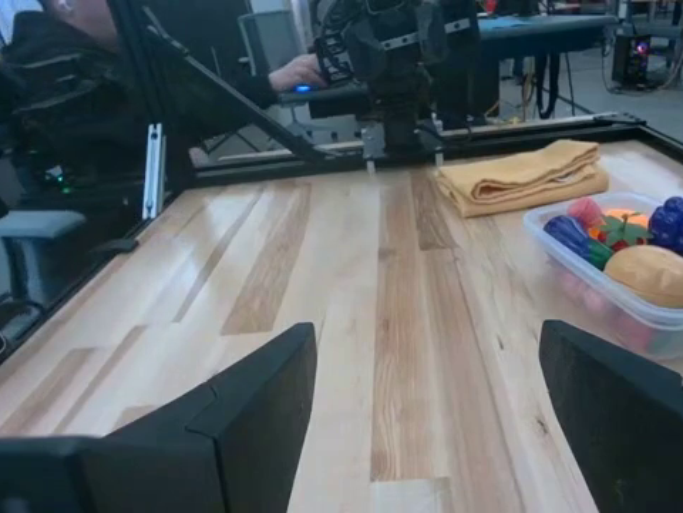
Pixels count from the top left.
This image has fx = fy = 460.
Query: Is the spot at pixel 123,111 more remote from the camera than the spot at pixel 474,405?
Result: Yes.
